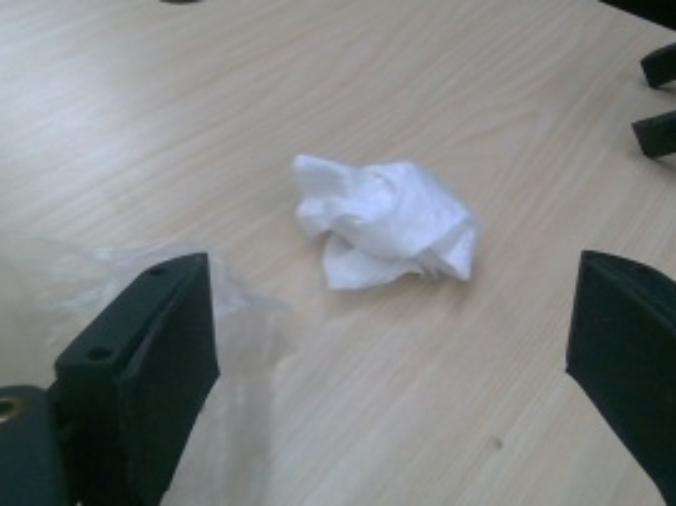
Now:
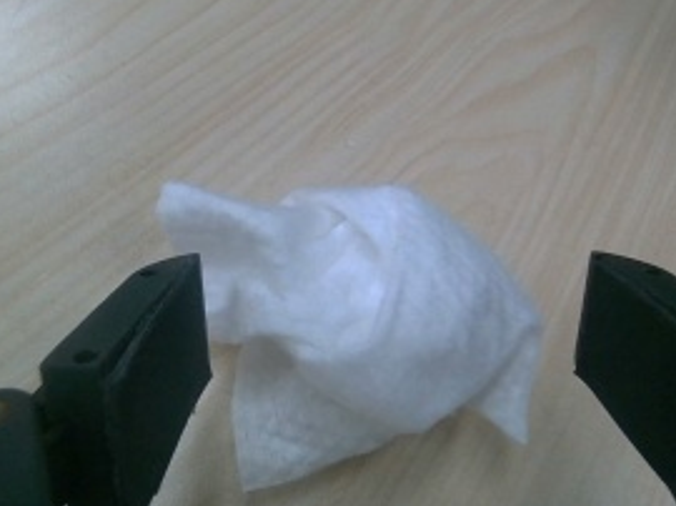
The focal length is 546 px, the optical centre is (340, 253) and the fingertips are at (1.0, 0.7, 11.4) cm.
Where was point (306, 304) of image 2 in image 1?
[360, 203]
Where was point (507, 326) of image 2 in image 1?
[454, 215]
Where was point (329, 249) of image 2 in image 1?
[372, 182]
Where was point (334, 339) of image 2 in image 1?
[371, 216]
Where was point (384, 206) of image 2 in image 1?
[398, 169]
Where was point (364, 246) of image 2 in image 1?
[387, 186]
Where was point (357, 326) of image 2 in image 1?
[384, 209]
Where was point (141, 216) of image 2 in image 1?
[275, 188]
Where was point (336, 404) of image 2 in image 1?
[373, 255]
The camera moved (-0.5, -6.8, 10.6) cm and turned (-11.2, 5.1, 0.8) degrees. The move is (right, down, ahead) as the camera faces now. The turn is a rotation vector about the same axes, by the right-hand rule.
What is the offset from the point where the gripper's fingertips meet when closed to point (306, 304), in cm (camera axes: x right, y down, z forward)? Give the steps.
Match in image 1: (360, 203)
Lens distortion: small
With the camera's turn undone = (360, 203) rotated by (11.2, -5.1, -0.8) degrees = (310, 92)
Parallax in y = 92 - 304 = -212 px
Pixels from centre = 92 - 253 = -161 px
Depth = (focal length * move down - pixels from centre * move ahead) / parallax = (546 * (-6.8) - (-161) * 10.6) / (-212) = (-3712.8 - (-1706.6)) / (-212) = -2006.2 / (-212) = 9.5 cm
Right of the camera = (x - centre x) * depth / focal length = (306 - 340) * 9.5 / 546 = -0.6 cm
Down from the camera = (y - centre y) * depth / focal length = (304 - 253) * 9.5 / 546 = 0.9 cm
Offset = (right, down, depth) - fingertips = (-0.6, 0.9, 9.5) - (1.0, 0.7, 11.4) = (-1.6, 0.2, -1.9) cm
Would closing now pinch that exact spot? yes
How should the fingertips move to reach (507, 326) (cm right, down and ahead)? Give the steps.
Match in image 1: (454, 215)
Lens distortion: small
With the camera's turn undone = (454, 215) rotated by (11.2, -5.1, -0.8) degrees = (406, 105)
Parallax in y = 105 - 326 = -221 px
Pixels from centre = 105 - 253 = -148 px
Depth = (focal length * move down - pixels from centre * move ahead) / parallax = (546 * (-6.8) - (-148) * 10.6) / (-221) = (-3712.8 - (-1568.8)) / (-221) = -2144 / (-221) = 9.7 cm
Right of the camera = (x - centre x) * depth / focal length = (507 - 340) * 9.7 / 546 = 3.0 cm
Down from the camera = (y - centre y) * depth / focal length = (326 - 253) * 9.7 / 546 = 1.3 cm
Offset = (right, down, depth) - fingertips = (3.0, 1.3, 9.7) - (1.0, 0.7, 11.4) = (2.0, 0.6, -1.7) cm
Would closing now pinch that exact spot? maybe
